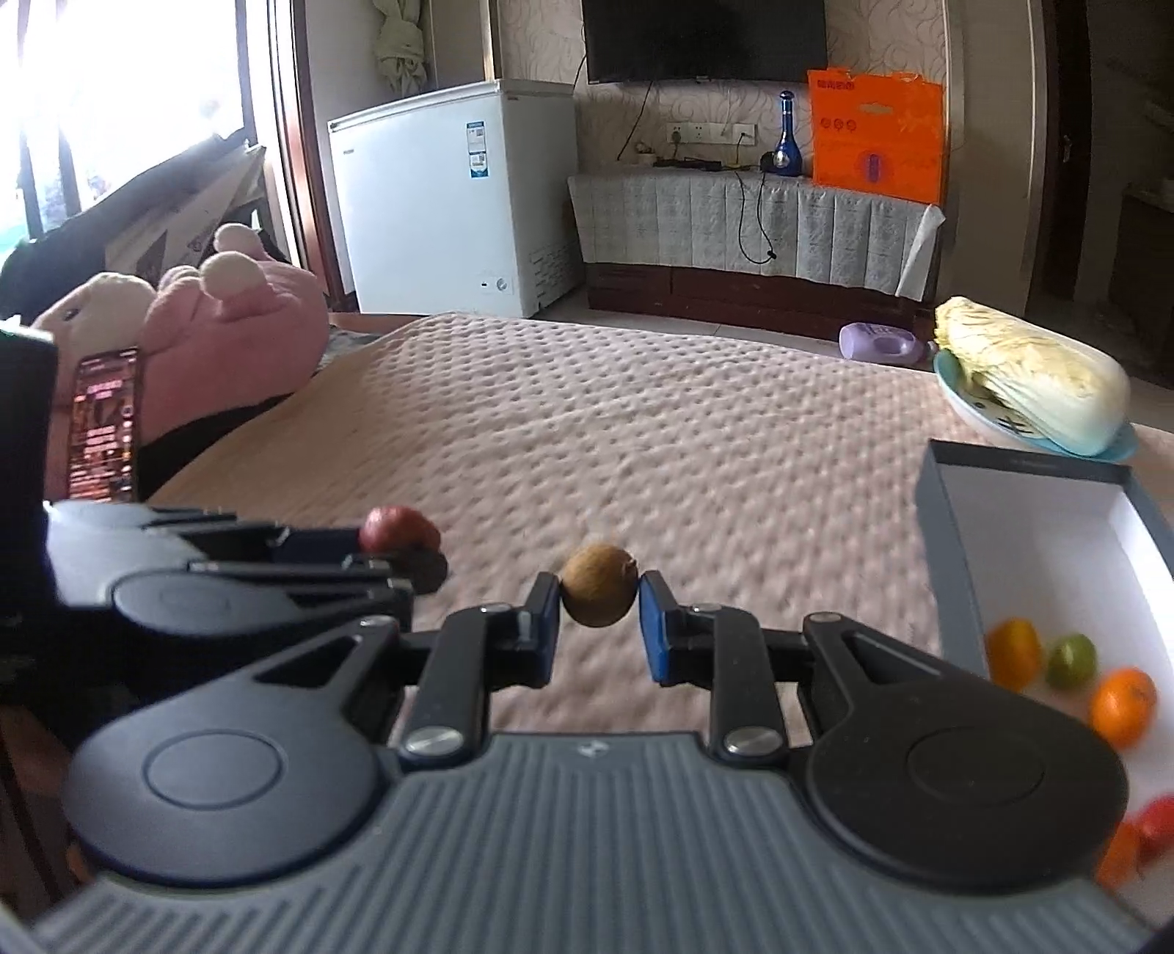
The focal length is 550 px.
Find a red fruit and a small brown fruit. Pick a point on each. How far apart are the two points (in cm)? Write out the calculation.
Red fruit: at (389, 528), depth ≈ 21.0 cm
Small brown fruit: at (601, 577), depth ≈ 14.2 cm
Difference in the image plane ≈ 8.6 cm
Depth difference = 21.0 − 14.2 = 6.8 cm
Distance = √(difference in the image plane² + depth difference²) = √(8.6² + 6.8²) = 11.0 cm
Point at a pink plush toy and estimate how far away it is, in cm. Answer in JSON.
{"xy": [234, 332], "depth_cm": 39.5}
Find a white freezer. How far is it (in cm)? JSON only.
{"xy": [454, 197], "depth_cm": 167.8}
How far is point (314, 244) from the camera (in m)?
2.02
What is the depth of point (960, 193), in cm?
146.4
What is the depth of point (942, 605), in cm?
21.9
